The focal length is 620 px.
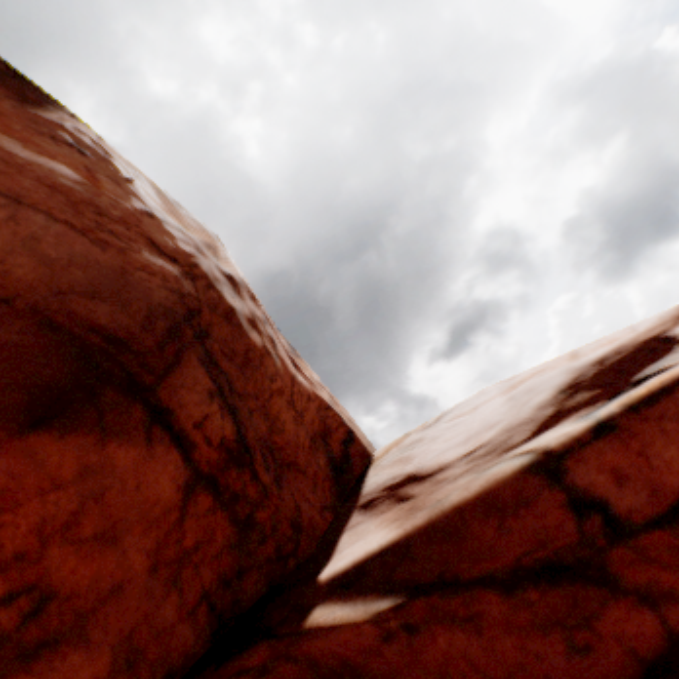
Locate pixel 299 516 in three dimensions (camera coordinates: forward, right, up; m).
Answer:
(7.33, -0.49, -2.16)

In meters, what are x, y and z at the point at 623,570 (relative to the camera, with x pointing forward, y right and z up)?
(5.32, 2.46, -2.03)

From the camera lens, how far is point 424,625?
5.18m

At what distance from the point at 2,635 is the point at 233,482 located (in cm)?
283

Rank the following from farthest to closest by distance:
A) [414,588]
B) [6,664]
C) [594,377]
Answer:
1. [594,377]
2. [414,588]
3. [6,664]

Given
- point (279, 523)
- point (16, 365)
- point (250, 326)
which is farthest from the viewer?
point (250, 326)

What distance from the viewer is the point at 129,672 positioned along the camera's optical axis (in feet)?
16.9

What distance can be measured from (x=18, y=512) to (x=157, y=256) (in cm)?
348

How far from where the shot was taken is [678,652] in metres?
4.76

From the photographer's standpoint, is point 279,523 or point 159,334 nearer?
point 159,334

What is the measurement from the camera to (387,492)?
7967 millimetres

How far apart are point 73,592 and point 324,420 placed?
16.0ft

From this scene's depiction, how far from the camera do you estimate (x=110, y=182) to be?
26.6 feet

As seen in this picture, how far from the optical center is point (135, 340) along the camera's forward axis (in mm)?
6080

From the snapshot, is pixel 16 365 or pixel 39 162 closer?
pixel 16 365

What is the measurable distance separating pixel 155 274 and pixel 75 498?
107 inches

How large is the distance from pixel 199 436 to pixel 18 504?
2.09m

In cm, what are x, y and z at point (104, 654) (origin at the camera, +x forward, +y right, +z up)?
(496, -199, -267)

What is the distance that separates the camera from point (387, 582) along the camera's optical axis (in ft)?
19.5

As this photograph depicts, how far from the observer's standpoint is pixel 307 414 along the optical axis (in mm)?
8928

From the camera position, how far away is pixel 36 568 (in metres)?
4.57

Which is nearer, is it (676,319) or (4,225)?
(4,225)

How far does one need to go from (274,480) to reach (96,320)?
109 inches
